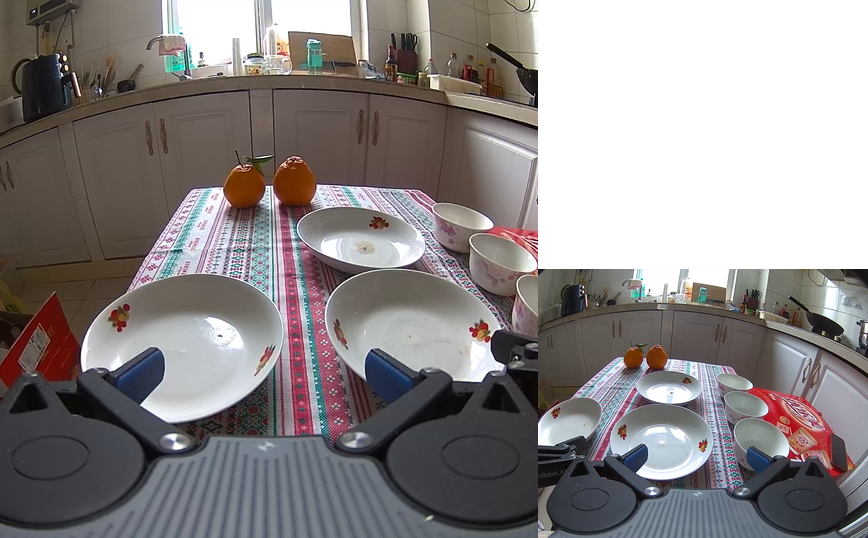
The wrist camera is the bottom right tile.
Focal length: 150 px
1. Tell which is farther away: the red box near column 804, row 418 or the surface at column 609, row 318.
The surface at column 609, row 318.
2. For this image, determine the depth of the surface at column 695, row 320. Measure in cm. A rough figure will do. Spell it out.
One hundred one centimetres.
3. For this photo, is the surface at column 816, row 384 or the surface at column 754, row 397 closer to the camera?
The surface at column 754, row 397.
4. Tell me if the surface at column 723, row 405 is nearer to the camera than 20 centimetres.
No.
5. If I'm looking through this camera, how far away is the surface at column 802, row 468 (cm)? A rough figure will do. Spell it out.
Seven centimetres.
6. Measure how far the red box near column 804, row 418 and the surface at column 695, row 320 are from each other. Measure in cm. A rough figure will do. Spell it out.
Ninety-nine centimetres.
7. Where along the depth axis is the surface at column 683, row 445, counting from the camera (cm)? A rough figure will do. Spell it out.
Twenty-eight centimetres.
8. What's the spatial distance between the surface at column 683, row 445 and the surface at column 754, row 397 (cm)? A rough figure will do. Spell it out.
Twenty-two centimetres.
